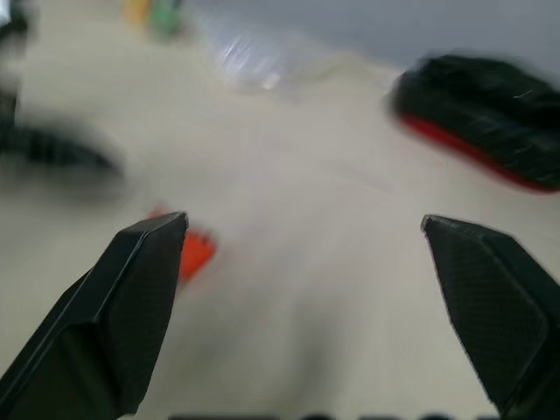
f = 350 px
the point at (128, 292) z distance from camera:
64 millimetres
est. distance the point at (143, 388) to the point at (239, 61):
467 millimetres
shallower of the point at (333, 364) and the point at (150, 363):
the point at (150, 363)
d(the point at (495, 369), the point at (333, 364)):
123 millimetres
